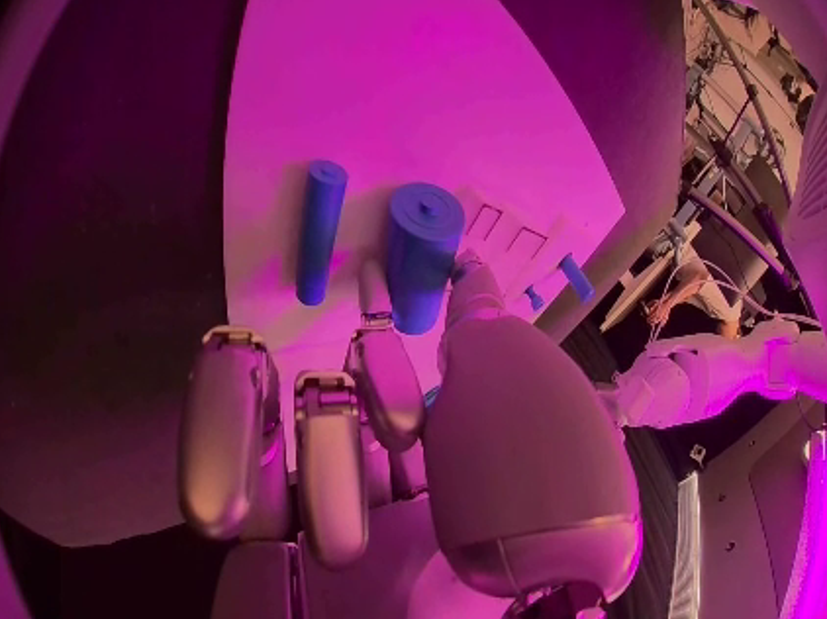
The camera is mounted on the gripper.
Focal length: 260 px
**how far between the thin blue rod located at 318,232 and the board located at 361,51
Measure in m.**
0.051 m

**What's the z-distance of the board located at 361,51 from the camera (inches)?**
2.5 in

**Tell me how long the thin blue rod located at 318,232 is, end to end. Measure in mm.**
50 mm

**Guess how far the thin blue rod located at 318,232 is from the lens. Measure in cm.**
8.6 cm

